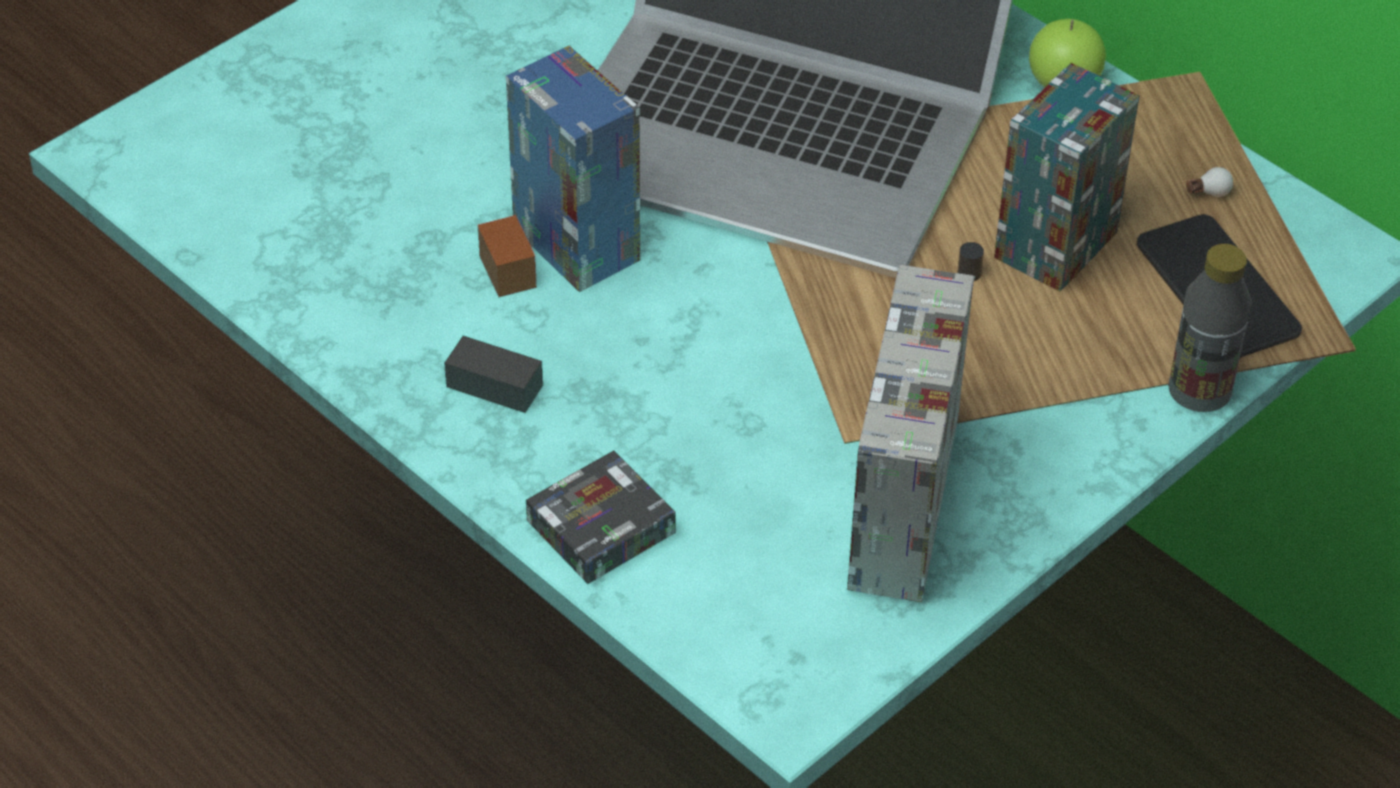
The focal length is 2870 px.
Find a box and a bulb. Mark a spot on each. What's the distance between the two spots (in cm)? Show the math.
Box: at (1065, 176), depth ≈ 227.5 cm
Bulb: at (1212, 183), depth ≈ 242.6 cm
Gap across the image ≈ 14.4 cm
Depth gap = 242.6 - 227.5 = 15.1 cm
Distance = √(gap across the image² + depth gap²) = √(14.4² + 15.1²) = 20.9 cm
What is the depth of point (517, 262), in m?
2.333
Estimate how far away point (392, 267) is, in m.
2.377
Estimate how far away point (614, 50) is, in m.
2.545
